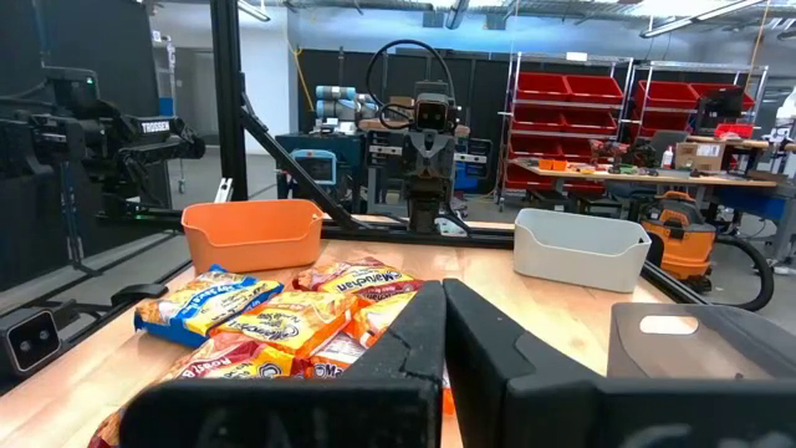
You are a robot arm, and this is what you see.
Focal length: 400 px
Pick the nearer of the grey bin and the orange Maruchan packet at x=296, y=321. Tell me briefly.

It's the orange Maruchan packet.

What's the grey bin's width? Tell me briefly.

Something like 18.4cm.

